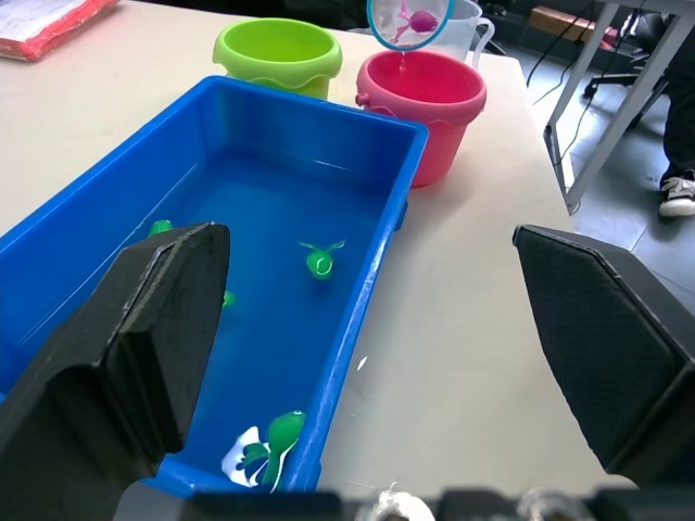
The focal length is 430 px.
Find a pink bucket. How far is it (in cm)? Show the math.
Pixel: (430, 89)
Edge pixels: (392, 51), (457, 147)
Apparent size = √((457 - 392)² + (147 - 51)²) = 116 px
Actual size ≈ 11.0 cm
Depth = focal length · actual size / apparent size = 430 · 11.0 / 116 = 40.8 cm
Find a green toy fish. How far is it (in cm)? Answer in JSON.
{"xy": [247, 450], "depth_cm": 21.1}
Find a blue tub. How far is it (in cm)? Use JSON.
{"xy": [288, 168], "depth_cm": 37.7}
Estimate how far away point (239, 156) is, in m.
0.39
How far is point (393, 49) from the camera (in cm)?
38.5
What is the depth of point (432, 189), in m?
0.41
